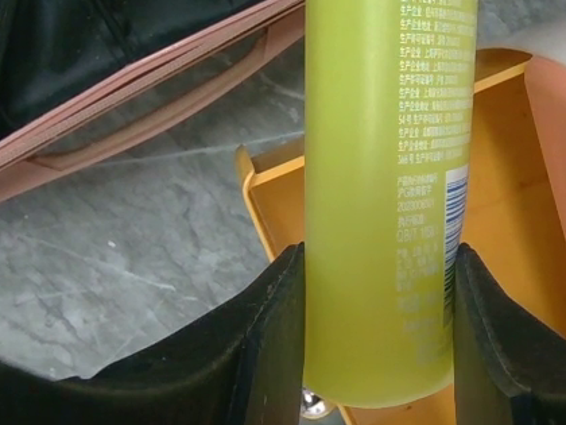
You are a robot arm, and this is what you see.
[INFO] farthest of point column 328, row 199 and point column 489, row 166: Point column 489, row 166.
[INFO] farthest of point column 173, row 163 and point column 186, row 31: Point column 173, row 163.
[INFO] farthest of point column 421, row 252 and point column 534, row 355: Point column 421, row 252.
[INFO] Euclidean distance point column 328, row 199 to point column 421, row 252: 2.3 centimetres.
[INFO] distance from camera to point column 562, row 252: 31.3 centimetres.
